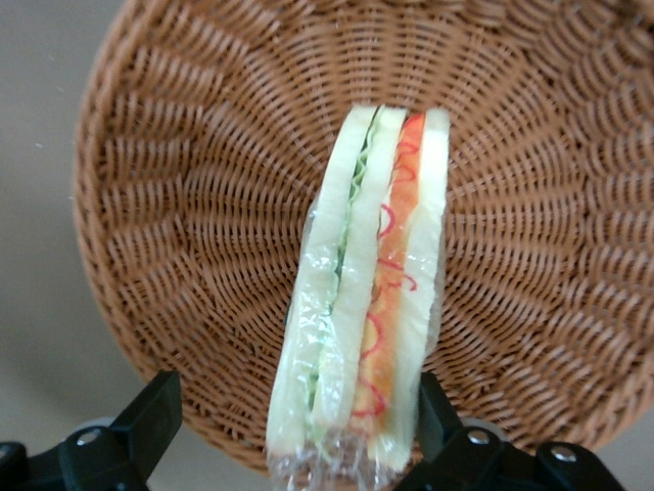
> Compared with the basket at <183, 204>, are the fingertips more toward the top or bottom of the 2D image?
Bottom.
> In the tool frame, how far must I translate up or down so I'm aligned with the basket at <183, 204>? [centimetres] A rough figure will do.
Up 7 centimeters.
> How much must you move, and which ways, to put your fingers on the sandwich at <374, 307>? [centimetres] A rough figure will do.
Right 3 centimeters, up 4 centimeters, back 2 centimeters.
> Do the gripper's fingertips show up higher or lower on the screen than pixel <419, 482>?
Higher.
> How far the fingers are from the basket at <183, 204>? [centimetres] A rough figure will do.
Around 12 centimeters.
